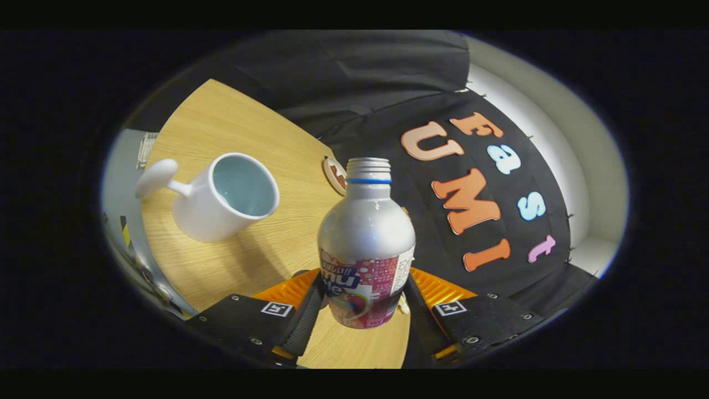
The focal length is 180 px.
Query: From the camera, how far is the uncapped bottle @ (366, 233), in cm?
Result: Close to 9.9 cm.
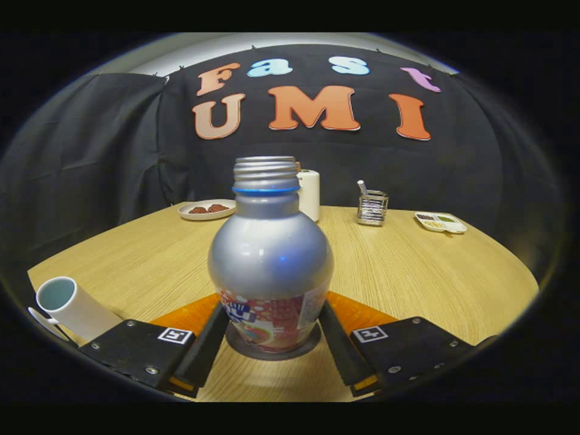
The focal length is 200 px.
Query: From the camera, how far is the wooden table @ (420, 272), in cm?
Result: Close to 30.9 cm.
